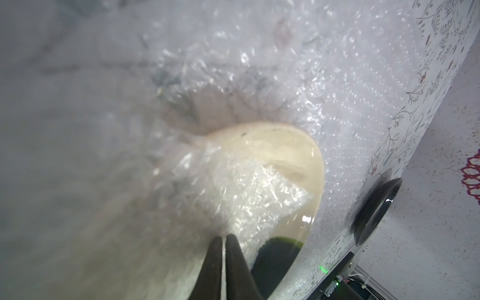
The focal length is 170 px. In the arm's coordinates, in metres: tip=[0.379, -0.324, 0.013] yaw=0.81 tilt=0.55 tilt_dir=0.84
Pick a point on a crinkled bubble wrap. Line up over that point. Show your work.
Crinkled bubble wrap: at (152, 73)
Spot straight below the gripper: (223, 231)
Offset right in the picture ≈ -0.024 m
Offset up in the picture ≈ 0.083 m
Picture right, in the arm's axes = (cos(yaw), sin(yaw)) = (cos(0.81), sin(0.81)) = (0.689, 0.724)
Picture up, in the arm's axes = (-sin(yaw), cos(yaw)) = (-0.724, 0.689)
Move = offset right × picture right + offset up × picture up = -0.024 × (0.689, 0.724) + 0.083 × (-0.724, 0.689) = (-0.077, 0.040) m
Goal = tip + move = (0.379, -0.324) + (-0.077, 0.040) = (0.302, -0.284) m
Length of the move = √((-0.077)² + 0.040²) = 0.087 m
Lined up before moving (within 0.02 m)? 0.087 ≥ 0.02, so no
